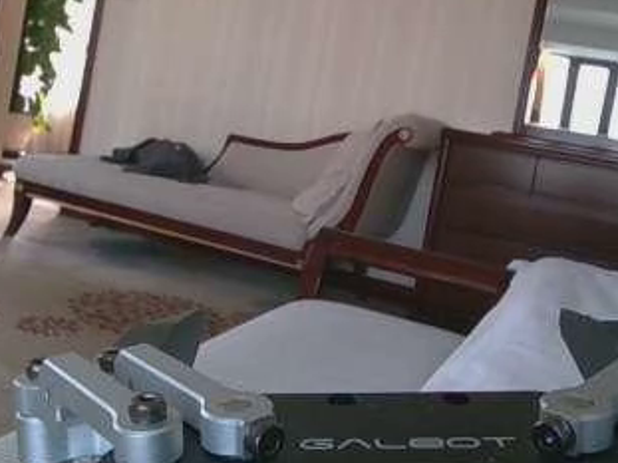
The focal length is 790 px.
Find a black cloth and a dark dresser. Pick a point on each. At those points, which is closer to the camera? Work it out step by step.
Black cloth: at (159, 155), depth: about 385.8 cm
Dark dresser: at (517, 195), depth: about 318.8 cm
Depths: 318.8 < 385.8
Closer to the camera: dark dresser
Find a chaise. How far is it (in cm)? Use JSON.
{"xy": [265, 205], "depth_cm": 337.7}
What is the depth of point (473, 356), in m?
0.98
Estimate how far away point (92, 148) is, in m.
4.39
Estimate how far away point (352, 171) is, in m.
3.19
